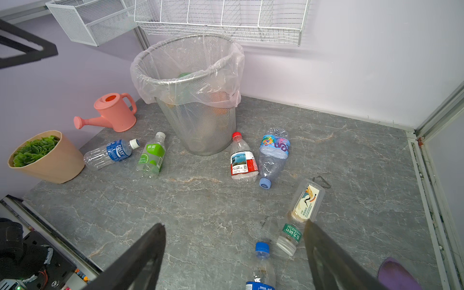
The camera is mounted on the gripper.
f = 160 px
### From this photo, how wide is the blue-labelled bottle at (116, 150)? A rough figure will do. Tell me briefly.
The blue-labelled bottle at (116, 150): about 6 cm.

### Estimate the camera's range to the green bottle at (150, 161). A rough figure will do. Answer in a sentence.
It's about 50 cm away.

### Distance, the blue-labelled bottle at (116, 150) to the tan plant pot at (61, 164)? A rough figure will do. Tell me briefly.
Roughly 16 cm.

